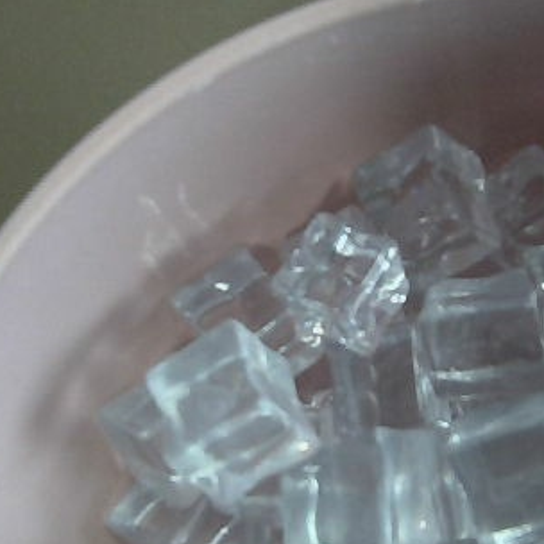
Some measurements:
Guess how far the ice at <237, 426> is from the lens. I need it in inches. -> Close to 5.8 in.
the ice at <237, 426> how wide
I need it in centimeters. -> About 2.8 cm.
